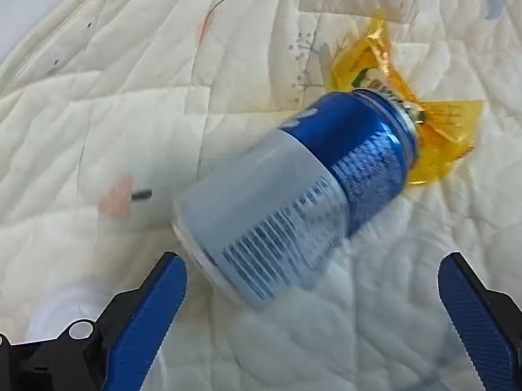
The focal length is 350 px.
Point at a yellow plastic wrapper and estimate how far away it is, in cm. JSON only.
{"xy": [445, 125], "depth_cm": 19.6}
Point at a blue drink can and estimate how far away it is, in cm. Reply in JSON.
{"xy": [263, 221], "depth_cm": 13.0}
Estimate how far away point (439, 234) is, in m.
0.185
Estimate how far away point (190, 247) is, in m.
0.128
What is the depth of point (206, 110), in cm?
20.7
